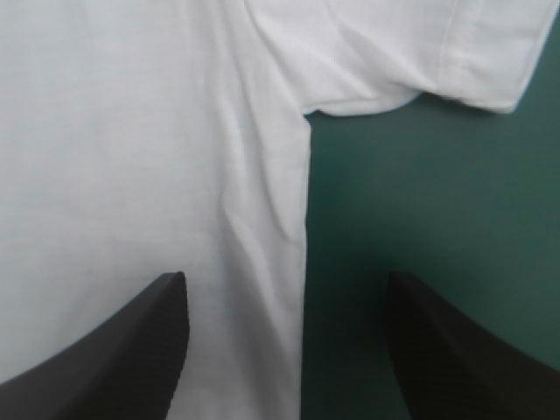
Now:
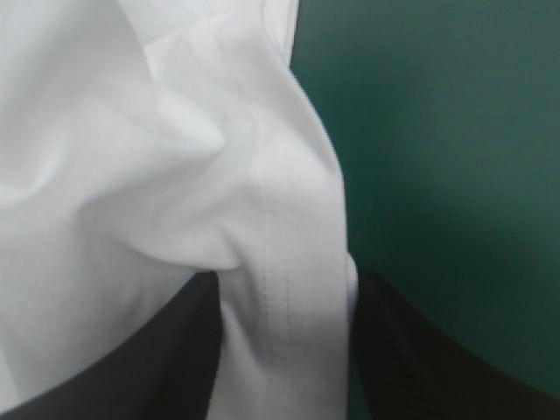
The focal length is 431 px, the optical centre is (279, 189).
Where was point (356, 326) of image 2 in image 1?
on the gripper
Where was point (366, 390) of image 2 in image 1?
on the gripper
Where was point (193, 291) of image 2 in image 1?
on the gripper
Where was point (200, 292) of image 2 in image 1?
on the gripper
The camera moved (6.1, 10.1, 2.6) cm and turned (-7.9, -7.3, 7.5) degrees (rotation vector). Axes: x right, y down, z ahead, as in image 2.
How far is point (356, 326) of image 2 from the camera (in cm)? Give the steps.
Same point in image 1: it moves with the camera, so can't triangulate
Estimated depth ≈ 11.6 cm
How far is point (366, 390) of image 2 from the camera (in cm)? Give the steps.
Same point in image 1: it moves with the camera, so can't triangulate
Estimated depth ≈ 10.8 cm
